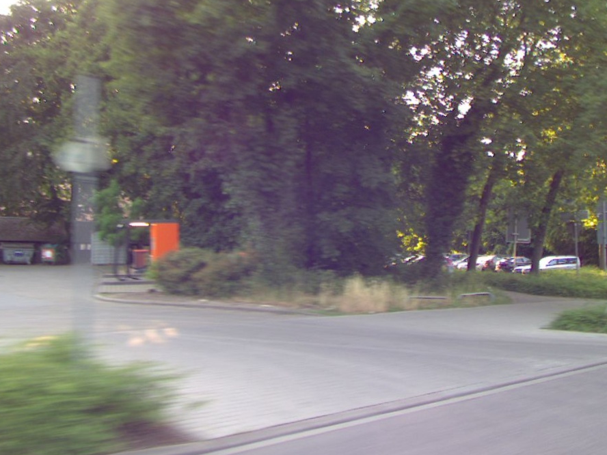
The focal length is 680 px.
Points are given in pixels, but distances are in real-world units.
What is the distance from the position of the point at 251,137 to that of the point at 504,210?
59.5 ft

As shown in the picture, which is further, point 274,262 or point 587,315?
point 274,262

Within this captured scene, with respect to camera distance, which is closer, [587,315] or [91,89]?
[91,89]

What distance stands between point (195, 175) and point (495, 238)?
51.5 meters

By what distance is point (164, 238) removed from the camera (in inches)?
962

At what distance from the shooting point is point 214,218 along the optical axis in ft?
96.2

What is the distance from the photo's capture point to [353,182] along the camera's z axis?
20.4 m

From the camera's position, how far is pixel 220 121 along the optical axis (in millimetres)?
16876

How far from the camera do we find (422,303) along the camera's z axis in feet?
56.8

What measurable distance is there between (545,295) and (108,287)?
1406 cm

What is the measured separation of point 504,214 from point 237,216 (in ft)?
43.3

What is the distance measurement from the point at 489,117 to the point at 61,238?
1347 inches

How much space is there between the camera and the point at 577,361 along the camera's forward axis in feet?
31.7

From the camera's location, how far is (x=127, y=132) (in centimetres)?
3380

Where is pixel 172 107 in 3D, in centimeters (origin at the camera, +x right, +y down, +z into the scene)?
(-347, -305, 1792)

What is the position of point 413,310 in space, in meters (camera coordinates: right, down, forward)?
(2.54, 1.86, 15.78)

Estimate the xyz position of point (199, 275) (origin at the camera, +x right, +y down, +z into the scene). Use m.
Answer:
(-2.82, 1.25, 18.11)

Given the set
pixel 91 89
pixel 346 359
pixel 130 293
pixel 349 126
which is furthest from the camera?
pixel 349 126

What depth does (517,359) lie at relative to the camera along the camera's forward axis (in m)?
9.60

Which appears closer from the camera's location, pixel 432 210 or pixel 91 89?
pixel 91 89

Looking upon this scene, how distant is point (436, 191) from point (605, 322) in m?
10.5

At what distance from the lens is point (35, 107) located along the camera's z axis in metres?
49.2

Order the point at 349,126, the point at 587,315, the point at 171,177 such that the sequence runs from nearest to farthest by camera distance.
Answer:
the point at 587,315
the point at 349,126
the point at 171,177
